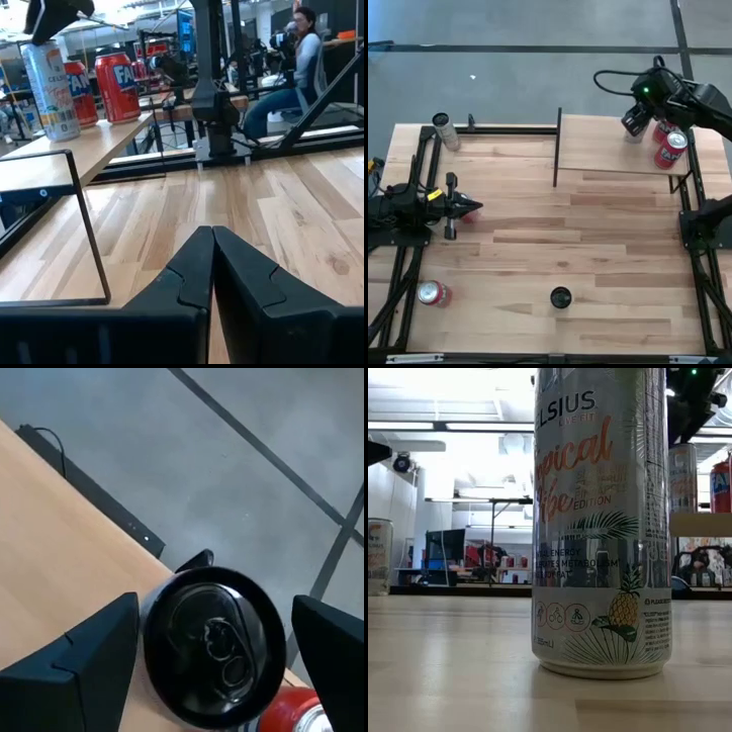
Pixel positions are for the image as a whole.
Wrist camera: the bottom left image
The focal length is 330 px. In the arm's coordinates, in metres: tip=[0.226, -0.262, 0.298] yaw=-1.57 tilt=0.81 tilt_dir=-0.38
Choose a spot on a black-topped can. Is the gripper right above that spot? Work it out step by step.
Black-topped can: pixel (213, 641)
Where the gripper would land: (216, 609)
Offset right in the picture ≈ -0.001 m
Offset up in the picture ≈ -0.011 m
Picture right, in the arm's axes = (cos(yaw), sin(yaw)) = (cos(-1.57), sin(-1.57)) = (0.001, -1.000)
Picture up, in the arm's axes = (-sin(yaw), cos(yaw)) = (1.000, 0.001)
Move = offset right × picture right + offset up × picture up = -0.001 × (0.001, -1.000) + (-0.011) × (1.000, 0.001) = (-0.011, 0.001) m
New position = tip + move = (0.226, -0.262) + (-0.011, 0.001) = (0.215, -0.261) m
Distance to move = √((-0.011)² + 0.001²) = 0.011 m
Lined up (within 0.02 m)? 0.011 < 0.02, so yes
